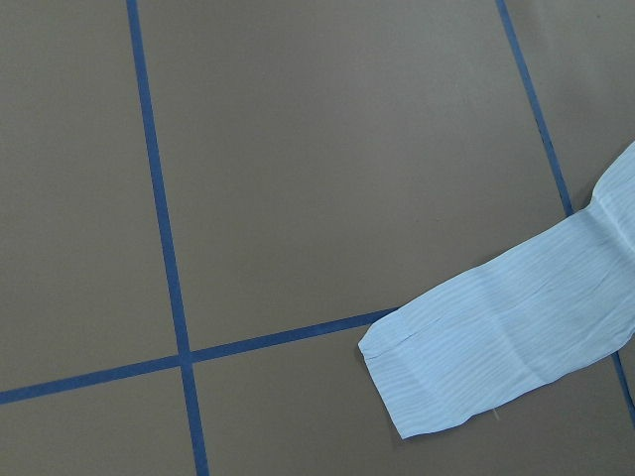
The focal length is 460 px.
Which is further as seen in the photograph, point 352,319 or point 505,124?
point 505,124

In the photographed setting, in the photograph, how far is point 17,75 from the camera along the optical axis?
1.420 ft

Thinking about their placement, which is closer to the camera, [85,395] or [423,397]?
[85,395]

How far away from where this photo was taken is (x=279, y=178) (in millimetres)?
444

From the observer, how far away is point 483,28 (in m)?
0.513

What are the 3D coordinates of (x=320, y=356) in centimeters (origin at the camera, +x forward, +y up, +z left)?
(41.4, -10.4, -0.3)

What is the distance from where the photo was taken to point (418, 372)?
419 mm

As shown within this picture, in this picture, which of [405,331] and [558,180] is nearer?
[405,331]

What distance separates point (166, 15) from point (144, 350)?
13.00 inches

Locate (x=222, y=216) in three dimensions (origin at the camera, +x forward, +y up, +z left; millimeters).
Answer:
(429, 22, 89)

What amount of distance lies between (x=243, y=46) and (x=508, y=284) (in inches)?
13.99

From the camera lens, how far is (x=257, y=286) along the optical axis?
42.0 centimetres

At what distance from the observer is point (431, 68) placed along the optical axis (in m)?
0.492

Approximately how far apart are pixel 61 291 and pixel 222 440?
18.9 centimetres

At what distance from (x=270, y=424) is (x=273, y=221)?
7.10 inches

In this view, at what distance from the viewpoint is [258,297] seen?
41.8cm

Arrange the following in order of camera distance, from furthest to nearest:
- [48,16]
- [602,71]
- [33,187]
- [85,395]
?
[602,71] → [48,16] → [33,187] → [85,395]

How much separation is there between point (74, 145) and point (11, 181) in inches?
2.47

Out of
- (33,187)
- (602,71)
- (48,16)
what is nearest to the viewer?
(33,187)

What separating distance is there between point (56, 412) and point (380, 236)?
31.8 centimetres

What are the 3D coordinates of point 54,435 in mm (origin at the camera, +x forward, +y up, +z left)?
(373, -158, 214)

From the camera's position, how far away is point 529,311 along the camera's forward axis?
44.5cm

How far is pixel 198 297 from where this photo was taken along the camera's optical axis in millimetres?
411
